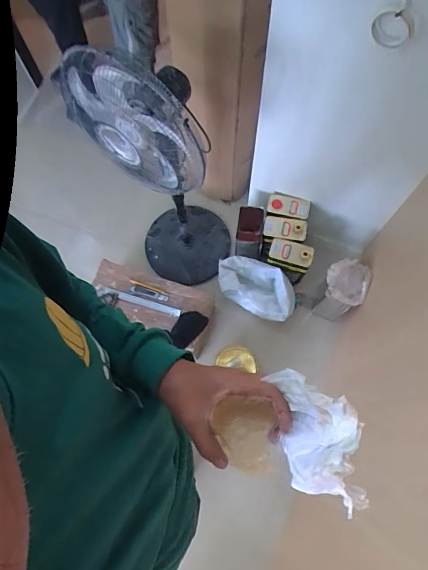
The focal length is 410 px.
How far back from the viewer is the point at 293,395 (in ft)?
1.35

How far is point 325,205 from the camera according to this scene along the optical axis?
1.78m

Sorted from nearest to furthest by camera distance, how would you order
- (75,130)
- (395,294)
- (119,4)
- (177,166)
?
(177,166)
(395,294)
(119,4)
(75,130)

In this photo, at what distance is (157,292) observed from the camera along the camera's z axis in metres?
1.61

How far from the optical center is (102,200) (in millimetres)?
2053

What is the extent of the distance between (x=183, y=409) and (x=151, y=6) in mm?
1714

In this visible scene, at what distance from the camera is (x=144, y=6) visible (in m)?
1.60

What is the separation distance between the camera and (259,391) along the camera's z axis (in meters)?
0.41

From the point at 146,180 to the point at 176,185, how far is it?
0.312 feet

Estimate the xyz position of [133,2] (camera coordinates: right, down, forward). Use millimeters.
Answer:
(-322, -1132, 1622)

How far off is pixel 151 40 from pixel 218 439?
6.217 ft

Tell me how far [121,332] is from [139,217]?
1.61 meters

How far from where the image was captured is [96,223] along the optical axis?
207.9 cm

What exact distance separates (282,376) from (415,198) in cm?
118.7

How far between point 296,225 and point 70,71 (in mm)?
973

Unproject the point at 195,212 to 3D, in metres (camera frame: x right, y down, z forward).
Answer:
(-0.091, -0.359, 1.992)

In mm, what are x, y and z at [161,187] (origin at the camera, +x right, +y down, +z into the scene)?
(-156, -288, 1196)

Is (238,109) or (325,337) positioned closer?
(238,109)

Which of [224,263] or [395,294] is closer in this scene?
[395,294]

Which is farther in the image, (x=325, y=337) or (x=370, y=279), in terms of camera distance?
(x=325, y=337)

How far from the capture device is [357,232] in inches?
72.04

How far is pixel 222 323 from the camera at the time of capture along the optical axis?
196.2 centimetres

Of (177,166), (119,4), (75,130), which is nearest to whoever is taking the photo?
(177,166)
